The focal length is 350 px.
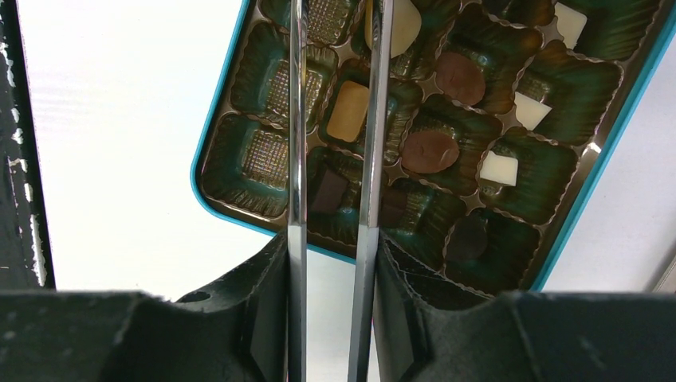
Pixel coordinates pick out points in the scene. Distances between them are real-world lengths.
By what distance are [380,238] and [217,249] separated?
0.454ft

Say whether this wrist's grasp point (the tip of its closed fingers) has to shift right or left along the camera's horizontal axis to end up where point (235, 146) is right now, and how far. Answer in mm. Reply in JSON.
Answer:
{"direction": "left", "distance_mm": 54}

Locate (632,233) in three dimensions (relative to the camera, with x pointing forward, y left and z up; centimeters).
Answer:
(23.2, -20.1, -2.8)

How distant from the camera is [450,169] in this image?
0.625ft

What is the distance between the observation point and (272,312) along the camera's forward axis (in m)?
0.083

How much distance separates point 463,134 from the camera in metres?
0.189

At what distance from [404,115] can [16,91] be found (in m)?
0.224

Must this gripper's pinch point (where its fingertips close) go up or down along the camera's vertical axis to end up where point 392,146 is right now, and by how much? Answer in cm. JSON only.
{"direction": "up", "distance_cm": 4.2}

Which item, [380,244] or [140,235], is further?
[140,235]

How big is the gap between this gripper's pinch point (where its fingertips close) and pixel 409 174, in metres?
0.065

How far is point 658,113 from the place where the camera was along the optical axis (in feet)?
0.712

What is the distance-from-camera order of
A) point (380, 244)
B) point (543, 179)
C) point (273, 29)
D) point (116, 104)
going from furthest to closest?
point (116, 104) > point (543, 179) > point (273, 29) > point (380, 244)

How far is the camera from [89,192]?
212mm

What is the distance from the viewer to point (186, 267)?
22.4 centimetres

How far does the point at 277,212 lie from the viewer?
17.2 cm

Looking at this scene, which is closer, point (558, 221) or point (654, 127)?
point (558, 221)

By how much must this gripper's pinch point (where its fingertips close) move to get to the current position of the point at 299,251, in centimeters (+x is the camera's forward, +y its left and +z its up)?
(-3.4, 1.1, -0.3)

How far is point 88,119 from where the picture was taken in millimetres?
204

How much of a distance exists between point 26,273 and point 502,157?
29.7 cm

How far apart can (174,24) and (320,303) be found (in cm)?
19.3

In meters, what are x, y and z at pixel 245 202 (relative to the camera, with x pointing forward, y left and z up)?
(0.173, 0.045, -0.005)

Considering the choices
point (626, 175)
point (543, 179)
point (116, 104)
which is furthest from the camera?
point (626, 175)

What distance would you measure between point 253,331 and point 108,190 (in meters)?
0.197

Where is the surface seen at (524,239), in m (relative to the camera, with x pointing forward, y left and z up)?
(0.181, -0.099, -0.025)

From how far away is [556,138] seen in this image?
0.177 metres

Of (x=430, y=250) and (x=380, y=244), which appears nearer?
(x=380, y=244)

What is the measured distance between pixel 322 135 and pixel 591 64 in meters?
0.140
